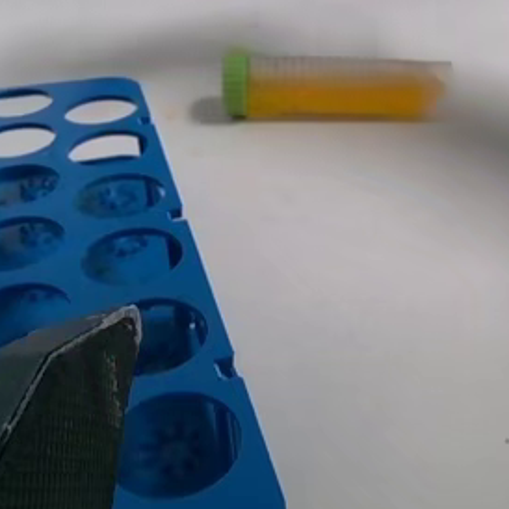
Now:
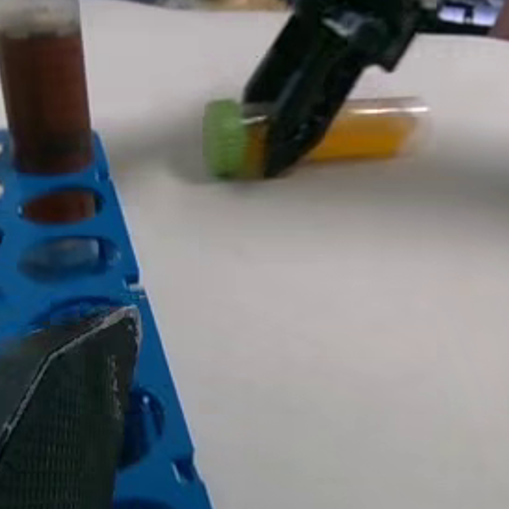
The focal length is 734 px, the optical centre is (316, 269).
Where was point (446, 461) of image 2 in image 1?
[470, 377]
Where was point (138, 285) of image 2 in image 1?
[181, 217]
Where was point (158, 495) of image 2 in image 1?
[202, 389]
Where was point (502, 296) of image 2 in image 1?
out of view
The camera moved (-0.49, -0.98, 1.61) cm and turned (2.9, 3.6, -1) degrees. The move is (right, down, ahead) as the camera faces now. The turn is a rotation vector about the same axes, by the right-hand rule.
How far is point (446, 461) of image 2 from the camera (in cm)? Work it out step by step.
Match in image 1: (470, 377)
Lens distortion: small
Corrected for the turn = (470, 377) rotated by (-2.9, -3.6, 1) degrees = (421, 416)
Disparity in y = 416 - 461 = -45 px
Pixels from centre = 416 - 269 = 147 px
Depth = (focal length * move down - pixels from centre * move ahead) / disparity = (734 * (-0.98) - 147 * 1.61) / (-45) = (-719.32 - 236.67) / (-45) = -955.99 / (-45) = 21.2 cm
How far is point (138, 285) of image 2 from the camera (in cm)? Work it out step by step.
Match in image 1: (181, 217)
Lens distortion: small
Corrected for the turn = (181, 217) rotated by (-2.9, -3.6, 1) degrees = (134, 251)
Disparity in y = 251 - 285 = -34 px
Pixels from centre = 251 - 269 = -18 px
Depth = (focal length * move down - pixels from centre * move ahead) / disparity = (734 * (-0.98) - (-18) * 1.61) / (-34) = (-719.32 - (-28.98)) / (-34) = -690.34 / (-34) = 20.3 cm
